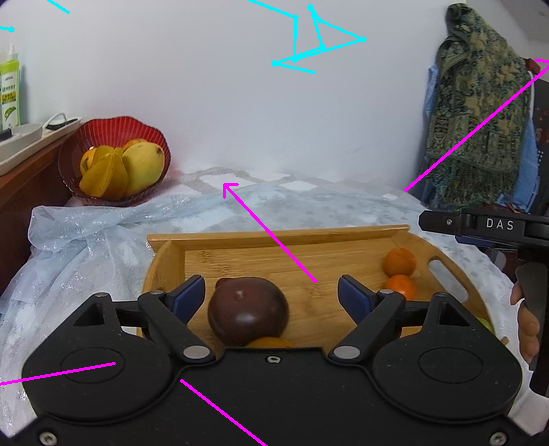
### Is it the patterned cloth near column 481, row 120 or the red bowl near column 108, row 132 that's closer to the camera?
red bowl

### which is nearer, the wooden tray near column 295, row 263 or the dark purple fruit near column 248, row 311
dark purple fruit

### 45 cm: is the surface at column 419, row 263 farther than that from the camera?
No

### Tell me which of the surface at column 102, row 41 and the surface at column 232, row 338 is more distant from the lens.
surface at column 102, row 41

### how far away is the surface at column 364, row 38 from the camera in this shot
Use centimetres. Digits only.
49.8

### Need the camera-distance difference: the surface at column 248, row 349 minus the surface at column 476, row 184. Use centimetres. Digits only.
-56.9

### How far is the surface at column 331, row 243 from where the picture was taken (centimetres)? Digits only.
34.1

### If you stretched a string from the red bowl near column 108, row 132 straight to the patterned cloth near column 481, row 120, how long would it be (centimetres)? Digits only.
99.8

